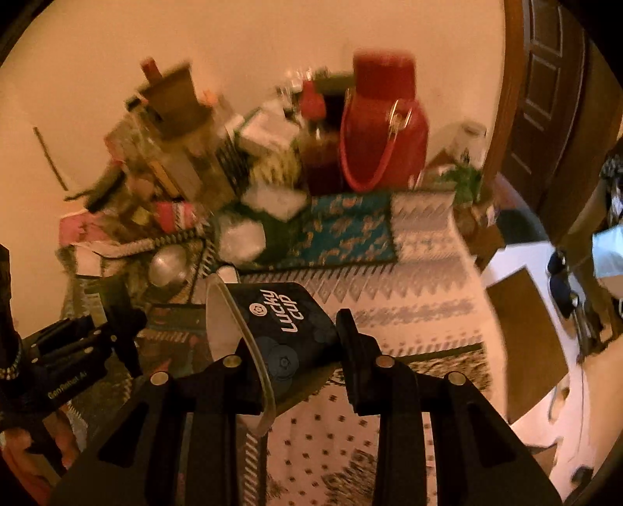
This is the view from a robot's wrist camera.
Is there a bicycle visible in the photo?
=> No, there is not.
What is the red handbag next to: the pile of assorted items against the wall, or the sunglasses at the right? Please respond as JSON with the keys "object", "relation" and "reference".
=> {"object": "red handbag", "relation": "next to", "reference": "pile of assorted items"}
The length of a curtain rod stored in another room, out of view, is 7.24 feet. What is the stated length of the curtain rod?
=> 7.24 feet
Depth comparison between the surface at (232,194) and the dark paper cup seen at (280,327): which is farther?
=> the surface at (232,194)
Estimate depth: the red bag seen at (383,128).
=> 201 mm
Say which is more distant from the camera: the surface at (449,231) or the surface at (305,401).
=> the surface at (449,231)
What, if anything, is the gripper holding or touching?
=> A dark cup with white lettering
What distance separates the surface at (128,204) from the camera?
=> 314 mm
